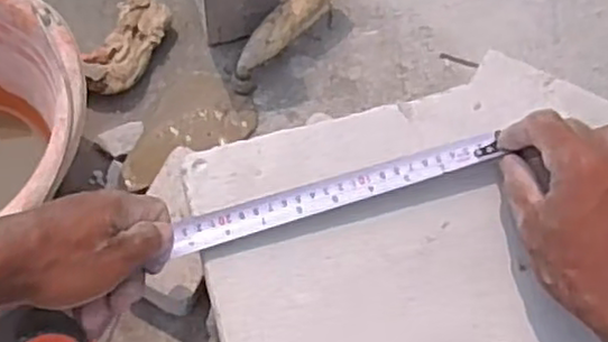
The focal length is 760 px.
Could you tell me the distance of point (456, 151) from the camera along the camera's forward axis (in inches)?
21.18

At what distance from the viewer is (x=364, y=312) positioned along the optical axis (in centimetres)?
50.9

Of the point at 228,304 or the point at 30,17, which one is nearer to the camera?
the point at 228,304

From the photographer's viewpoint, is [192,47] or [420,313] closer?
[420,313]

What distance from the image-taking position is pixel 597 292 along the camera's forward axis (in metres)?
0.44

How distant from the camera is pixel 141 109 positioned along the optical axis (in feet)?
2.35

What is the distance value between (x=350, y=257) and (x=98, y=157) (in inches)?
11.32

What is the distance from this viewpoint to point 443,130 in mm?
564

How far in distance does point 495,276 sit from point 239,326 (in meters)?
0.17

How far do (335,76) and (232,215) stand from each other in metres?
0.28

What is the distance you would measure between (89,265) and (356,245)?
18.5 cm

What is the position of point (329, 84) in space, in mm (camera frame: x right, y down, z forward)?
(23, -84, 745)

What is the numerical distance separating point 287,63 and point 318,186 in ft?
0.84

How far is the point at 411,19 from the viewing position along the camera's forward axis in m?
0.78

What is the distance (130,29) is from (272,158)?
0.877ft

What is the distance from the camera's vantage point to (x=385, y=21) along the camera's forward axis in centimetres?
77.5

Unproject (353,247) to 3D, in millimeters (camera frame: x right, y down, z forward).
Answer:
(32, 51, 524)

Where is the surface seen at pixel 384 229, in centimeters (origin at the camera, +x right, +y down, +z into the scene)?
(5.3, 3.9, 53.0)

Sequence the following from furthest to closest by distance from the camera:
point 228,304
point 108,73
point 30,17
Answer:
point 108,73 → point 30,17 → point 228,304

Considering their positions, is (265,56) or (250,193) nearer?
(250,193)

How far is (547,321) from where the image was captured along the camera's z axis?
51.4 cm

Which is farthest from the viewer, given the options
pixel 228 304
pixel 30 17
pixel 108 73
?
pixel 108 73

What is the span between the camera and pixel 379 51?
764 mm
